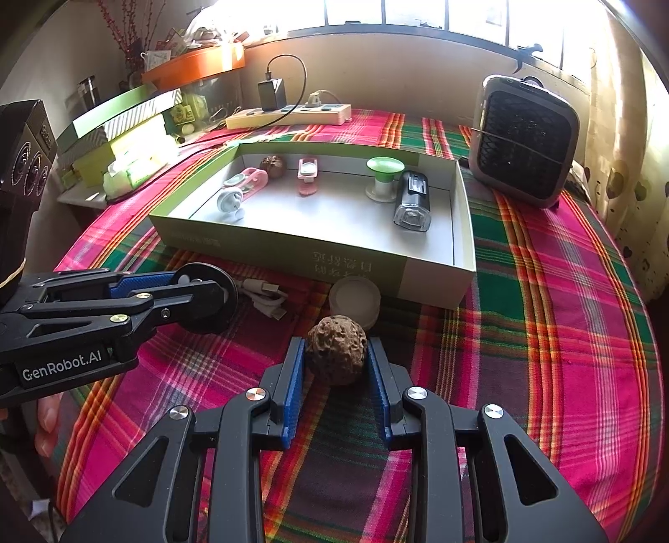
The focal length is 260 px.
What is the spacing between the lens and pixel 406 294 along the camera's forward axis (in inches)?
5.69

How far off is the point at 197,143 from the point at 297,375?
1.680 ft

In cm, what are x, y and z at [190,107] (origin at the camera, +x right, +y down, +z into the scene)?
(-34.9, -42.1, 45.2)

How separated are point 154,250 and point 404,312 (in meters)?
0.22

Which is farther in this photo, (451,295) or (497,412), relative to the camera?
(451,295)

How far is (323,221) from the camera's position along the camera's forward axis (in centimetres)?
20.2

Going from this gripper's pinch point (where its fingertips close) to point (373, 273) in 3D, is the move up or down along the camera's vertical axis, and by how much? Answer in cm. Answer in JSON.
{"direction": "up", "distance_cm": 4.0}

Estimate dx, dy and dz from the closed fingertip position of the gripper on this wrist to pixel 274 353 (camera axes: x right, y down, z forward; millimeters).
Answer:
(-32, 3, 4)

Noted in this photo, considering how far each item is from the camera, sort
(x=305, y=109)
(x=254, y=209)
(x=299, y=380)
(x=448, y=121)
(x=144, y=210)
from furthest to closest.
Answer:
(x=448, y=121) → (x=305, y=109) → (x=144, y=210) → (x=254, y=209) → (x=299, y=380)

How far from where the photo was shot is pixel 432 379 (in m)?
0.12

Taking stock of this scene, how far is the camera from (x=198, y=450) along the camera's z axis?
0.198 feet

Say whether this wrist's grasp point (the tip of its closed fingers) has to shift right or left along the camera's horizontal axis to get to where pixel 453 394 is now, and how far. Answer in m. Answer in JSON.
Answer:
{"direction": "right", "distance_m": 0.060}

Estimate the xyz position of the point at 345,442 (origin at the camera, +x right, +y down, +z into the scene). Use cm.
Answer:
(0.6, 7.5, 10.1)

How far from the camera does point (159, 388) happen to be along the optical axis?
0.12 meters

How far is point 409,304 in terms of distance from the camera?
14.8 centimetres

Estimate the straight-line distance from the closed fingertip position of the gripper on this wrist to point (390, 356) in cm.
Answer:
2.9

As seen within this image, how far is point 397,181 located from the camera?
218mm

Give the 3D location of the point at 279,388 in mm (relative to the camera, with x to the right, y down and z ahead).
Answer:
(-18, 37, 82)

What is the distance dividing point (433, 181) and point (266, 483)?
266 mm

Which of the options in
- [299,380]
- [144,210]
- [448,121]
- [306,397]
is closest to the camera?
[299,380]

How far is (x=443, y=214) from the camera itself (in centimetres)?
20.1

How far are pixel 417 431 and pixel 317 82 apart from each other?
68.1 centimetres

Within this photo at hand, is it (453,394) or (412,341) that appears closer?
(453,394)

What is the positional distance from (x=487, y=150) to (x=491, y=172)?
0.03 metres

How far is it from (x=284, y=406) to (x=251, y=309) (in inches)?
3.50

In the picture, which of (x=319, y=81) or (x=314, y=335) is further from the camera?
(x=319, y=81)

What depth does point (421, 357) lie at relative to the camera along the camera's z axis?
0.417 feet
